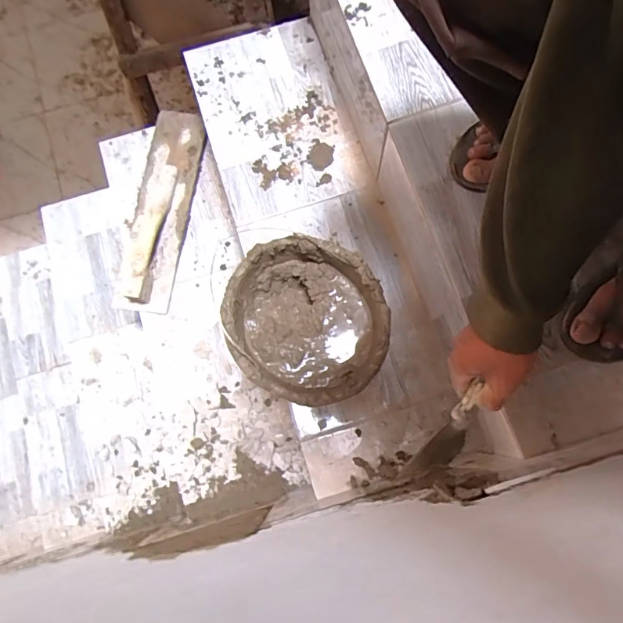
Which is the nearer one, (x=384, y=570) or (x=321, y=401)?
(x=384, y=570)

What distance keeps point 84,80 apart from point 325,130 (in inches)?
70.62

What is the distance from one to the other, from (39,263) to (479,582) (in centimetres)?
151.1

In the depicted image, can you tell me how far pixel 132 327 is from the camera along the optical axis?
1178 millimetres

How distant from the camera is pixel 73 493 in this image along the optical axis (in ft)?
4.182

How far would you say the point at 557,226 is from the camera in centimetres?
33.8

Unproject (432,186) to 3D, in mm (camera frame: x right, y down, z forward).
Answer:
(172, -178, 642)

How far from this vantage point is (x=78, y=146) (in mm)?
2049

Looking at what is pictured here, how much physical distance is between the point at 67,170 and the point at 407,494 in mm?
2057

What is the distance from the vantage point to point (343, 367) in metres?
0.652

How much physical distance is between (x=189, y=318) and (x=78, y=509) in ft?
2.363

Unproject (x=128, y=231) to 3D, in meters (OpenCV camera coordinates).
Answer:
(-0.415, -0.182, 1.023)

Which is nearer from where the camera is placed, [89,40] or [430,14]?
[430,14]

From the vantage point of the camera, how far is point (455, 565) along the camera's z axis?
33.2 cm

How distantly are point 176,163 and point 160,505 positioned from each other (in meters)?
0.798

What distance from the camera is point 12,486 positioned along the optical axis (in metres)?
1.456

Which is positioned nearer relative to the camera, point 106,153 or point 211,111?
point 211,111

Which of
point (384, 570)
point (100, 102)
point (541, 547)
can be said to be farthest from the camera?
point (100, 102)

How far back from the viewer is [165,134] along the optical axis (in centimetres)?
104.0

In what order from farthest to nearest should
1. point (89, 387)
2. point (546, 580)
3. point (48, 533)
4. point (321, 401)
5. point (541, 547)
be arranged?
point (48, 533) > point (89, 387) > point (321, 401) > point (541, 547) > point (546, 580)

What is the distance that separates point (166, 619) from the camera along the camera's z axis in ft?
1.354

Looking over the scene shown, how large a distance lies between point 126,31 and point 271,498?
1.392m

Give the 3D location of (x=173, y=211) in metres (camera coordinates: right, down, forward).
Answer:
(-0.307, -0.222, 1.002)
